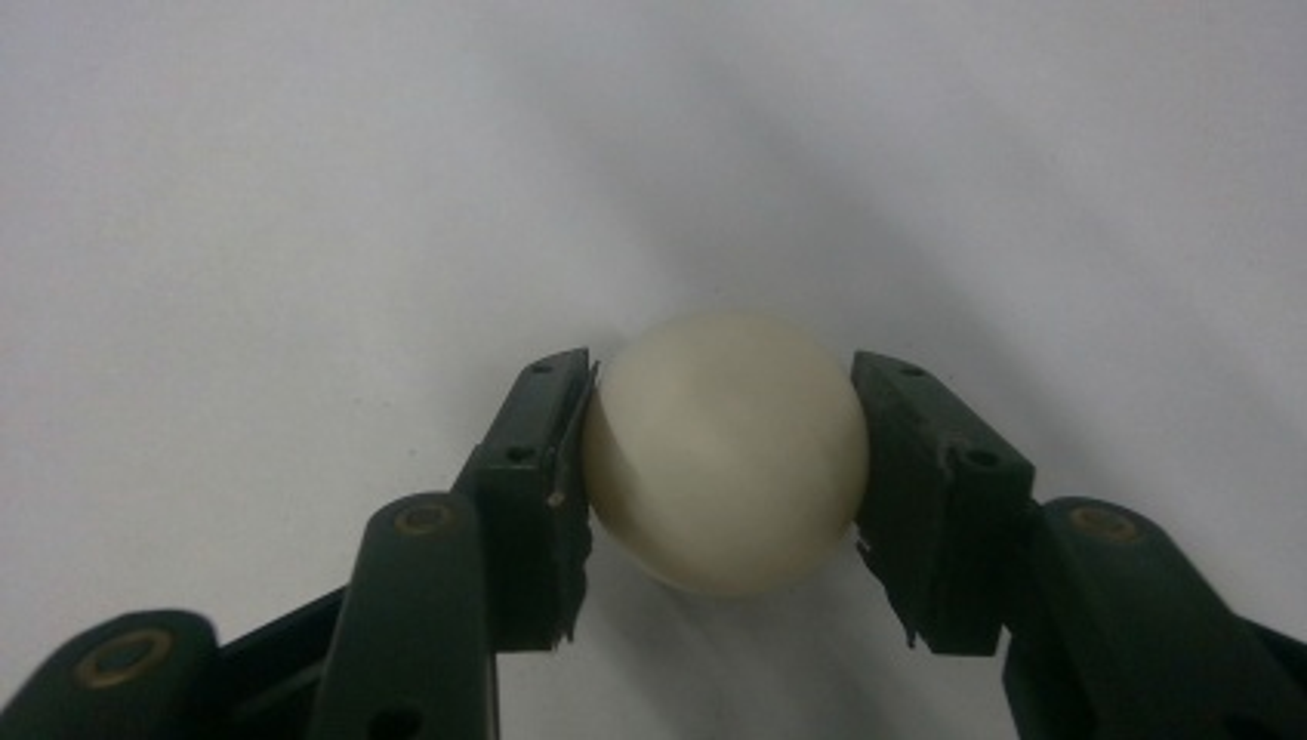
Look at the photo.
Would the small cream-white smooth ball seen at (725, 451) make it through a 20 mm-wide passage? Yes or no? no
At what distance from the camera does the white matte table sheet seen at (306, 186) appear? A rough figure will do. 128 mm
